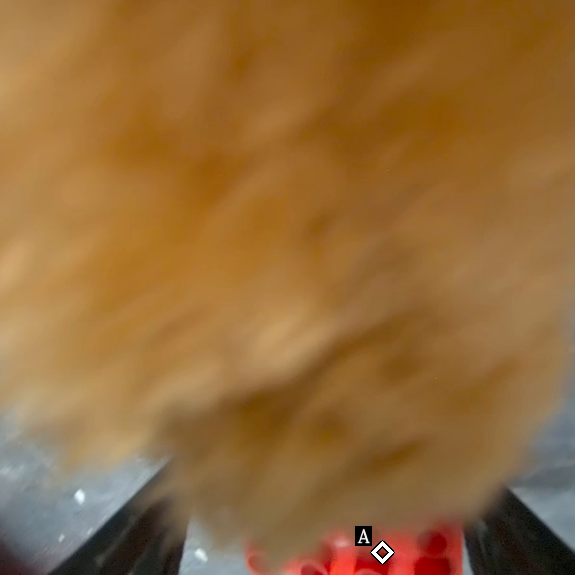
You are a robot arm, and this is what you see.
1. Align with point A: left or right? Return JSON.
{"value": "right"}
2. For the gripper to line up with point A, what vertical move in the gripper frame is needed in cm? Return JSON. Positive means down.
{"down_cm": 0.9}
